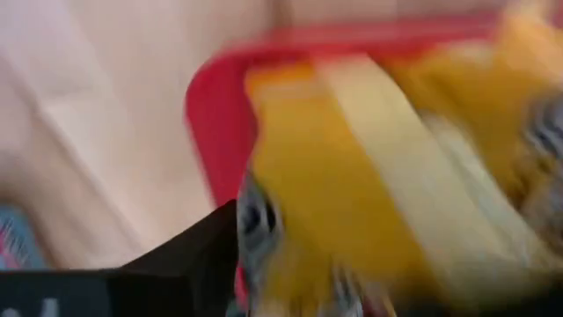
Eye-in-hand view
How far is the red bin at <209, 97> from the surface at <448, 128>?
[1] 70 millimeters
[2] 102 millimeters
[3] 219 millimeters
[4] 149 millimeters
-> 2
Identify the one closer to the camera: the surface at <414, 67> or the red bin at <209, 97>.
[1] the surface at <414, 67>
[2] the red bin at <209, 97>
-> 1
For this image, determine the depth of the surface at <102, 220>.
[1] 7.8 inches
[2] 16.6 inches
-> 1
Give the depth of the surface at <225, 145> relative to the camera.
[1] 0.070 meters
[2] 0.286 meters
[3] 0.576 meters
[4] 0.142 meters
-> 4
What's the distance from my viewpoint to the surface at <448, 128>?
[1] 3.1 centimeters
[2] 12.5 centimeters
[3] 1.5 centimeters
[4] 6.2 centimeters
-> 4
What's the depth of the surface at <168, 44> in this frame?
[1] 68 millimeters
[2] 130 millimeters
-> 2
